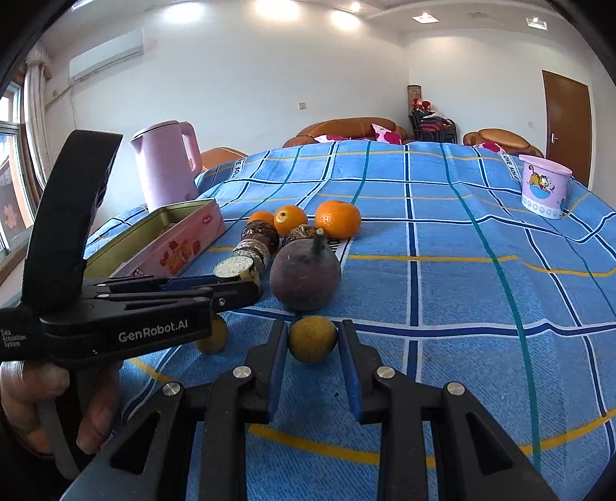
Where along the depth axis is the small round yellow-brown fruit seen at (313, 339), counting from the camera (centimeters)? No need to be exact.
11 centimeters

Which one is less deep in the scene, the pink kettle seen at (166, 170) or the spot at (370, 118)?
the pink kettle seen at (166, 170)

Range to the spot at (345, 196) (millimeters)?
341 millimeters

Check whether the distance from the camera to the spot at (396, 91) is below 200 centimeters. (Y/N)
N

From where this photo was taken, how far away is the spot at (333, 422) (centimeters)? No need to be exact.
10 centimeters

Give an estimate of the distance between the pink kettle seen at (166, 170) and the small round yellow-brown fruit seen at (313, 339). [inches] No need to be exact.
20 inches

